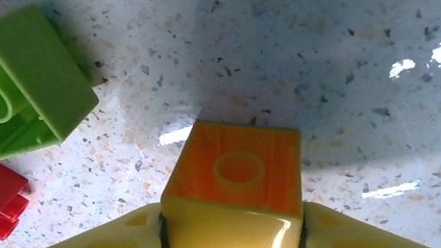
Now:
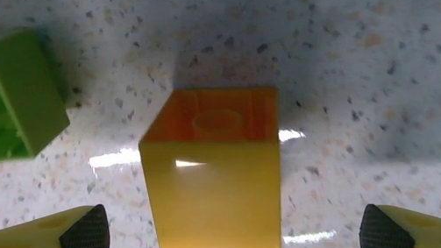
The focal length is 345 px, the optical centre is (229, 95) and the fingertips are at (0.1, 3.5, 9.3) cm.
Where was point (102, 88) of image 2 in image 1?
[123, 56]
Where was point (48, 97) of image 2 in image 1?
[70, 78]
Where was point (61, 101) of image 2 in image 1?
[86, 79]
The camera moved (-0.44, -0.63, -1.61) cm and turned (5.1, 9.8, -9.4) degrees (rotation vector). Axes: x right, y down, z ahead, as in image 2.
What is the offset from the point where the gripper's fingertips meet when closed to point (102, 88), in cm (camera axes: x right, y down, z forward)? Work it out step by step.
Match in image 1: (123, 56)
Lens distortion: small
Without the rotation = (123, 56) rotated by (-5.1, -9.8, 9.4) degrees = (62, 62)
Shift in x = 62 - 102 = -40 px
Pixels from centre = 62 - 229 = -167 px
Depth = (focal length · move right - pixels from centre · move ahead) / shift = (345 · (-0.44) - (-167) · (-1.61)) / (-40) = (-151.8 - 268.87) / (-40) = -420.67 / (-40) = 10.5 cm
Right of the camera = (x - centre x) · depth / focal length = (102 - 229) · 10.5 / 345 = -3.9 cm
Down from the camera = (y - centre y) · depth / focal length = (88 - 95) · 10.5 / 345 = -0.2 cm
Offset = (right, down, depth) - fingertips = (-3.9, -0.2, 10.5) - (0.1, 3.5, 9.3) = (-4.0, -3.7, 1.2) cm
Between the fingers? no
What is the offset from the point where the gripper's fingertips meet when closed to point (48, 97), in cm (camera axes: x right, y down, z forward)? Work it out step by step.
Match in image 1: (70, 78)
Lens distortion: small
Without the rotation = (70, 78) rotated by (-5.1, -9.8, 9.4) degrees = (-4, 75)
Shift in x = -4 - 48 = -52 px
Pixels from centre = -4 - 229 = -233 px
Depth = (focal length · move right - pixels from centre · move ahead) / shift = (345 · (-0.44) - (-233) · (-1.61)) / (-52) = (-151.8 - 375.13) / (-52) = -526.93 / (-52) = 10.1 cm
Right of the camera = (x - centre x) · depth / focal length = (48 - 229) · 10.1 / 345 = -5.3 cm
Down from the camera = (y - centre y) · depth / focal length = (97 - 95) · 10.1 / 345 = 0.1 cm
Offset = (right, down, depth) - fingertips = (-5.3, 0.1, 10.1) - (0.1, 3.5, 9.3) = (-5.4, -3.4, 0.8) cm
Between the fingers? no
